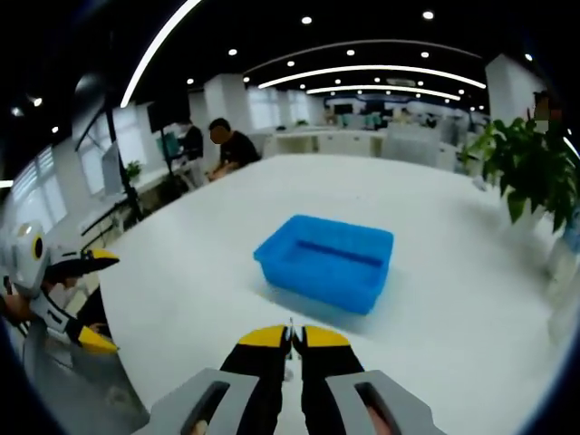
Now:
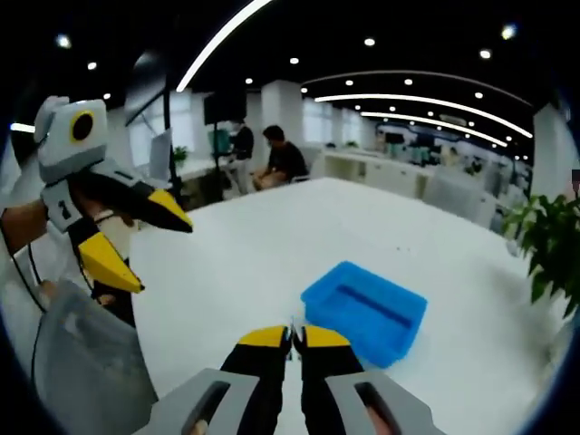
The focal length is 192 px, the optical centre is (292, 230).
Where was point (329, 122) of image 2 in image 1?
[276, 106]
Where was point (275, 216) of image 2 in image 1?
[229, 197]
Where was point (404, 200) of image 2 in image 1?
[359, 159]
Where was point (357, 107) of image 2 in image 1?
[302, 86]
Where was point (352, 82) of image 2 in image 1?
[294, 63]
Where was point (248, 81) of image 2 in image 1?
[190, 81]
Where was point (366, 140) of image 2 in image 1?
[315, 117]
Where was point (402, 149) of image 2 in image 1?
[353, 119]
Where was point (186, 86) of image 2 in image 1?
[129, 100]
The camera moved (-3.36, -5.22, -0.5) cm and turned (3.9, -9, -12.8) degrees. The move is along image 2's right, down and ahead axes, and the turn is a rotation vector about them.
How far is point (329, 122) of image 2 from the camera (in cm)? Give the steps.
Match in image 1: (276, 106)
Lens distortion: too large to triangulate
Depth ≈ 498.9 cm
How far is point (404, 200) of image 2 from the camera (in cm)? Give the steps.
Match in image 1: (359, 159)
Lens distortion: too large to triangulate
Depth ≈ 83.5 cm
